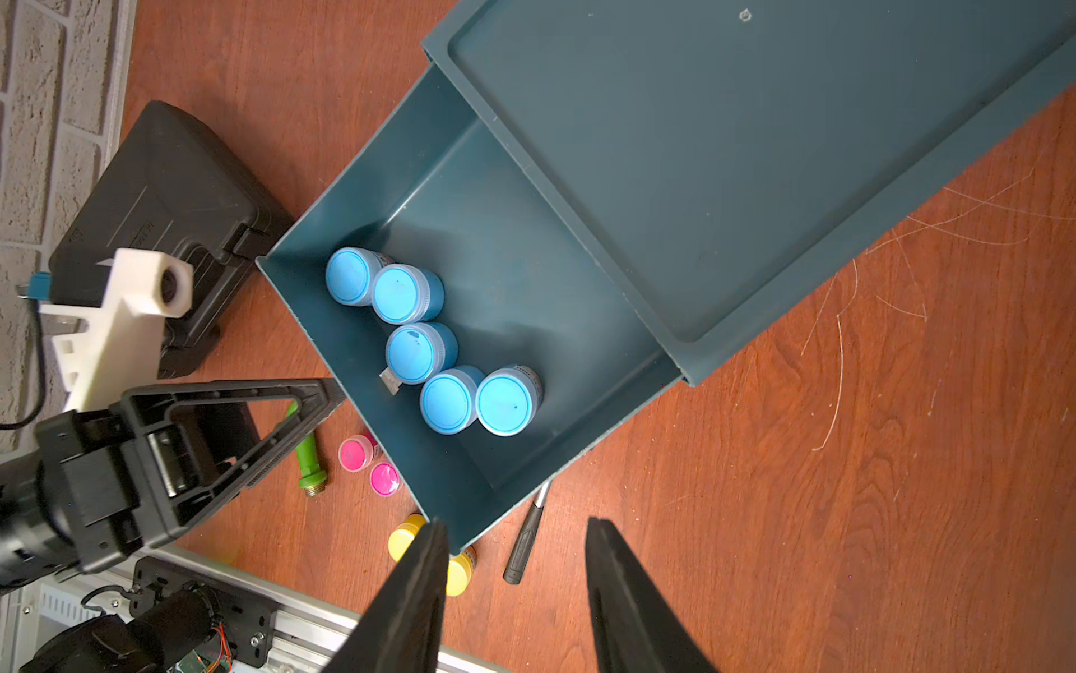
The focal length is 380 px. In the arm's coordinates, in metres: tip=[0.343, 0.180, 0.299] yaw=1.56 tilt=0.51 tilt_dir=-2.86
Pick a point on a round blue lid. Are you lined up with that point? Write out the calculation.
Round blue lid: pixel (398, 288)
Where the gripper would land: (561, 410)
Offset right in the picture ≈ -0.109 m
Offset up in the picture ≈ 0.081 m
Picture right, in the arm's axes = (cos(yaw), sin(yaw)) = (cos(1.56), sin(1.56)) = (0.011, 1.000)
Picture up, in the arm's axes = (-sin(yaw), cos(yaw)) = (-1.000, 0.011)
Move = offset right * picture right + offset up * picture up = -0.109 * (0.011, 1.000) + 0.081 * (-1.000, 0.011) = (-0.082, -0.108) m
Goal = tip + move = (0.343, 0.180) + (-0.082, -0.108) = (0.261, 0.072) m
Length of the move = sqrt((-0.082)^2 + (-0.108)^2) = 0.136 m
Lined up (within 0.02 m)? 0.136 >= 0.02, so no
